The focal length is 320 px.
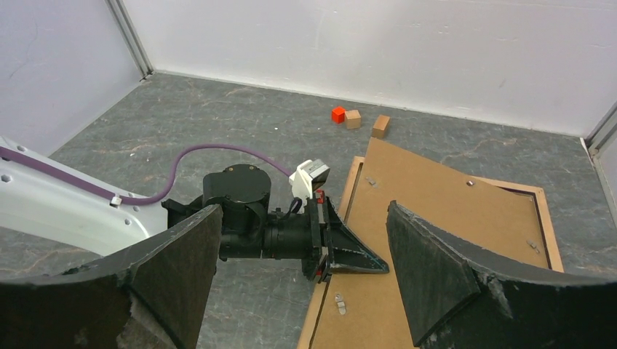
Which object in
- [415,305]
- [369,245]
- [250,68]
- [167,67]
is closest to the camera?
[415,305]

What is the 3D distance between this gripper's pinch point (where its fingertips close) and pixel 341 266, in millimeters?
238

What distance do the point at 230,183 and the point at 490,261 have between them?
0.272m

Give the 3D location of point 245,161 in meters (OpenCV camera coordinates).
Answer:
(-0.128, -0.029, 0.656)

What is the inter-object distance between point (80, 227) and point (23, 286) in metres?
0.275

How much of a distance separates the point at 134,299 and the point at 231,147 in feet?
2.060

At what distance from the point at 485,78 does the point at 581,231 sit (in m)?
0.343

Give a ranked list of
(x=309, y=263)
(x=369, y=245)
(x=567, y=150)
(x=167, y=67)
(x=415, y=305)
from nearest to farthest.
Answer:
1. (x=415, y=305)
2. (x=309, y=263)
3. (x=369, y=245)
4. (x=567, y=150)
5. (x=167, y=67)

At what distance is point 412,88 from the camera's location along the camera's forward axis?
2.406ft

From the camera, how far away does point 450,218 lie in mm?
469

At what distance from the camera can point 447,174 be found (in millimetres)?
524

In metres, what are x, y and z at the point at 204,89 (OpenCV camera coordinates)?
(-0.280, -0.238, 0.861)

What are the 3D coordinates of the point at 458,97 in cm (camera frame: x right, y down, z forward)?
(34.3, -17.7, 71.1)

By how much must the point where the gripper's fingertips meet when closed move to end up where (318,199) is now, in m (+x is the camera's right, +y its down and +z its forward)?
(0.016, 0.014, 0.251)

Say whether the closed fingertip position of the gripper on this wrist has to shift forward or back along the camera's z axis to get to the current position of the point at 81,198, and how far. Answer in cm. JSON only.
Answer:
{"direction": "forward", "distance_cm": 11.6}

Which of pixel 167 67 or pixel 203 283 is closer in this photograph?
pixel 203 283

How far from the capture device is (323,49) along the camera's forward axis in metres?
0.742

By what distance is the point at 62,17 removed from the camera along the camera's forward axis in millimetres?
739

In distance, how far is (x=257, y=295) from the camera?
1.522 feet

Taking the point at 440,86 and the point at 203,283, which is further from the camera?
the point at 440,86

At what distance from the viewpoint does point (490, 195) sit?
0.525 meters

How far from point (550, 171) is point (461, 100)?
232mm

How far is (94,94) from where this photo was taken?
33.66 inches

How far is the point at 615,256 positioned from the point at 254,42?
0.821 meters

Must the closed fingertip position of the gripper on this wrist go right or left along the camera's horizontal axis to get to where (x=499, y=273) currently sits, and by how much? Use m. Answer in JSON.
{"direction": "right", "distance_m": 0.044}

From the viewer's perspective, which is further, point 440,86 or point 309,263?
point 440,86

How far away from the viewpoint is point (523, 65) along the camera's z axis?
620 mm
